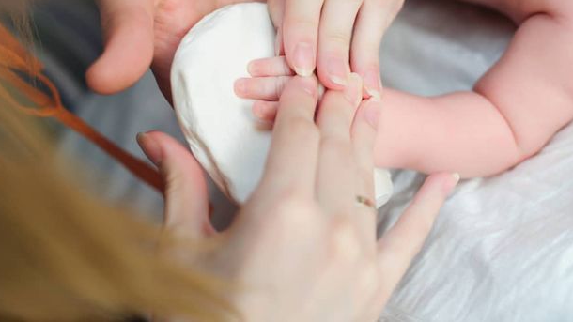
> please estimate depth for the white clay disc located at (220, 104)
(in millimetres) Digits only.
436
